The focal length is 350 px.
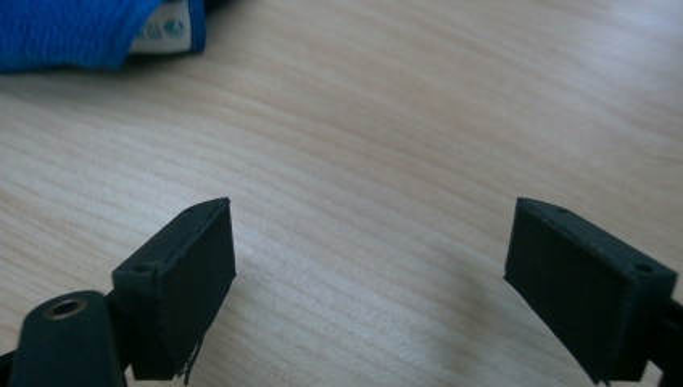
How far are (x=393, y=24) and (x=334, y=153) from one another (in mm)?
86

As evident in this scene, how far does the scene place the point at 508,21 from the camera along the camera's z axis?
185mm

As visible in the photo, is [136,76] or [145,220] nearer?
[145,220]

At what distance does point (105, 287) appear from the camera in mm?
102

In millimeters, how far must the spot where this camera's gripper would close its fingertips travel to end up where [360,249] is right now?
13

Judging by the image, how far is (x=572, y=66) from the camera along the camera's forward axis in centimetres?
17.0

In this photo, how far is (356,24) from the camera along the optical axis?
17.3 centimetres

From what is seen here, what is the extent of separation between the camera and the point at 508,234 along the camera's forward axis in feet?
0.401

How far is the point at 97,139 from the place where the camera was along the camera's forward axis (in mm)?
128

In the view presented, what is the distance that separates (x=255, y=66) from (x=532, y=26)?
0.146m

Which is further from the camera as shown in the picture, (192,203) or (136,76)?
(136,76)

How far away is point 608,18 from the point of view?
19.4cm

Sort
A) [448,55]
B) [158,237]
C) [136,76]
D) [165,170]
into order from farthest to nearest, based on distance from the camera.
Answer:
[448,55] → [136,76] → [165,170] → [158,237]

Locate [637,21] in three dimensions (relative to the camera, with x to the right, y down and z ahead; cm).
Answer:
(16.5, -9.5, 19.4)

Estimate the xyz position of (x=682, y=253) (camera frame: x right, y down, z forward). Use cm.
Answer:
(12.1, 2.2, 12.4)

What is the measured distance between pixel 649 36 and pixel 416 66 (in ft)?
0.451

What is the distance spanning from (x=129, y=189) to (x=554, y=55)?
199 mm

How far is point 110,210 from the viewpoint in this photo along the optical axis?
11.5 cm

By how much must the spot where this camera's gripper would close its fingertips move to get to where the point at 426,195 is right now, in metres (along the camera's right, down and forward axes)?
(0.022, -0.006, 0.015)

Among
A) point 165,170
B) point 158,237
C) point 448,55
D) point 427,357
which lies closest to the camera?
point 158,237

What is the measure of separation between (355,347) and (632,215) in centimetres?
11.5

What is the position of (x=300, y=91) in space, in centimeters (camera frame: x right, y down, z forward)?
(-1.7, -4.3, 14.8)

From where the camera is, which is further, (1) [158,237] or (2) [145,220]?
(2) [145,220]

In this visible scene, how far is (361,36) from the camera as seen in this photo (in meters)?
0.169

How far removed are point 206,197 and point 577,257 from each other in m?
0.107

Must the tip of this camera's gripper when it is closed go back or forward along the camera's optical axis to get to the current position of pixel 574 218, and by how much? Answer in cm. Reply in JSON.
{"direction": "back", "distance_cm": 3.3}

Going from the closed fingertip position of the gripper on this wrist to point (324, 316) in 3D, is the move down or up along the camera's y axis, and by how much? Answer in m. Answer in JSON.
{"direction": "down", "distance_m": 0.030}
